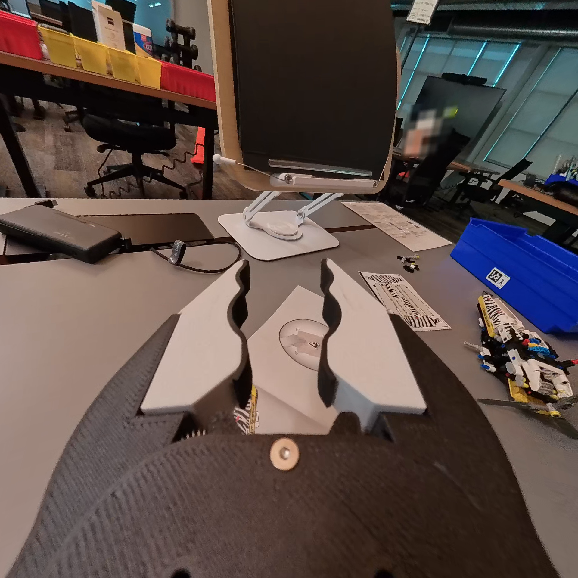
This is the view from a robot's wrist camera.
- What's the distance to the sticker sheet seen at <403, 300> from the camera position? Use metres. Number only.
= 0.428
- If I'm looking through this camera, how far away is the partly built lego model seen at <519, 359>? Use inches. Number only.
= 11.8
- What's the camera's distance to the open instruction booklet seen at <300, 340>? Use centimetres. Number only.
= 29.3
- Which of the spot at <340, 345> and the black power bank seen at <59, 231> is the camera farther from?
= black power bank seen at <59, 231>
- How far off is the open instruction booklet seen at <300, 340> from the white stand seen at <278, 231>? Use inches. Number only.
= 10.2
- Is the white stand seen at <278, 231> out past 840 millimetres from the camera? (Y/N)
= N.
